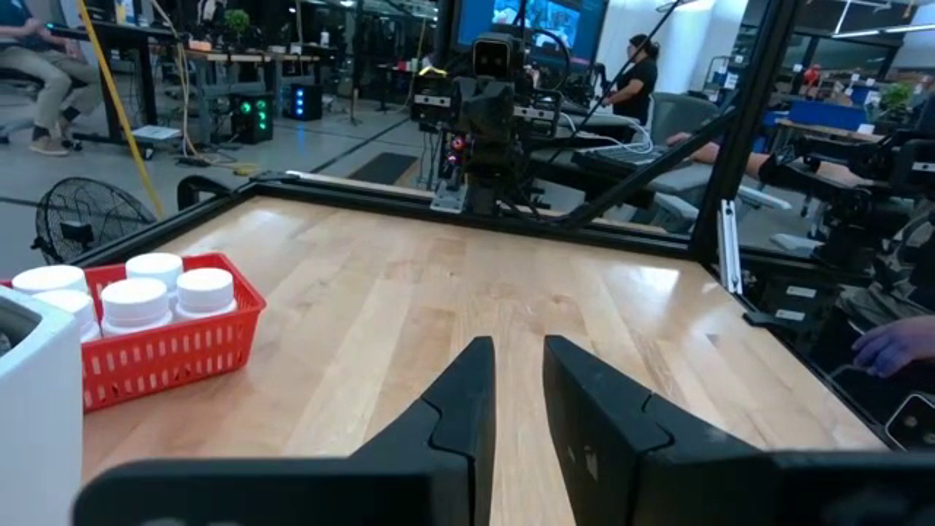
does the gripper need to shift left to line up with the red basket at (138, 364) Yes.
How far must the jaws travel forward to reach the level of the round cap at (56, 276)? 19.4 cm.
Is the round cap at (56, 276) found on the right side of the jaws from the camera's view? No.
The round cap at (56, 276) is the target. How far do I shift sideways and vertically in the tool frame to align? Left 28.9 cm / down 5.7 cm.
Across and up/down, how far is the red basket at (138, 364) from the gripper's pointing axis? Left 23.4 cm / down 11.2 cm.
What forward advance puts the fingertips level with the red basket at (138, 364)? 17.5 cm.
